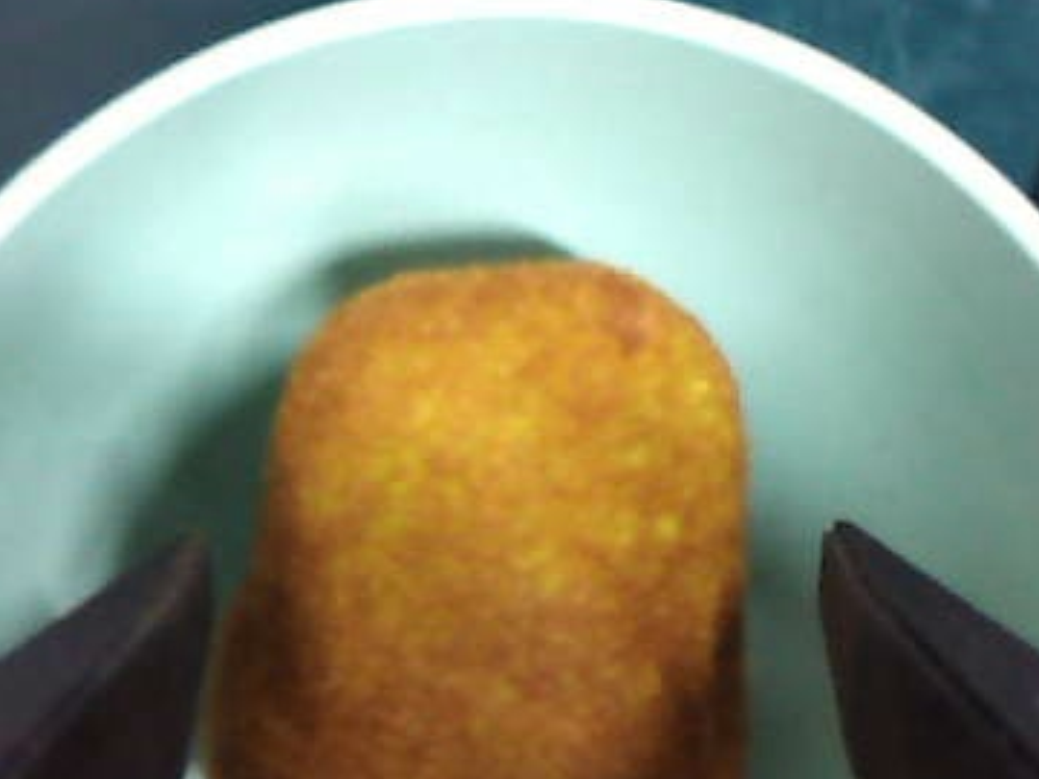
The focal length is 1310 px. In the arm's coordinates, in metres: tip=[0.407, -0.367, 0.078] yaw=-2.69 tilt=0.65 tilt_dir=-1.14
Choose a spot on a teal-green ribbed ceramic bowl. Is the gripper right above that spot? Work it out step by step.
Teal-green ribbed ceramic bowl: at (959, 313)
Spot straight below the gripper: (531, 567)
Offset right in the image: about 0.041 m
Offset up in the image: about 0.023 m
Image right, in the arm's axes = (cos(yaw), sin(yaw)) = (cos(-2.69), sin(-2.69)) = (-0.900, -0.436)
Image up, in the arm's axes = (-sin(yaw), cos(yaw)) = (0.436, -0.900)
Move = offset right * image right + offset up * image up = 0.041 * (-0.900, -0.436) + 0.023 * (0.436, -0.900) = (-0.027, -0.039) m
New position = tip + move = (0.407, -0.367) + (-0.027, -0.039) = (0.380, -0.406) m
Distance to move = sqrt((-0.027)^2 + (-0.039)^2) = 0.047 m
Lined up (within 0.02 m)? 0.047 >= 0.02, so no
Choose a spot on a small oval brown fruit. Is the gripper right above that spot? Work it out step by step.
Small oval brown fruit: at (483, 598)
Spot straight below the gripper: (531, 567)
Offset right in the image: about -0.005 m
Offset up in the image: about -0.003 m
Image right, in the arm's axes = (cos(yaw), sin(yaw)) = (cos(-2.69), sin(-2.69)) = (-0.900, -0.436)
Image up, in the arm's axes = (-sin(yaw), cos(yaw)) = (0.436, -0.900)
Move = offset right * image right + offset up * image up = -0.005 * (-0.900, -0.436) + (-0.003) * (0.436, -0.900) = (0.003, 0.005) m
New position = tip + move = (0.407, -0.367) + (0.003, 0.005) = (0.410, -0.362) m
Distance to move = sqrt(0.003^2 + 0.005^2) = 0.006 m
Lined up (within 0.02 m)? 0.006 < 0.02, so yes
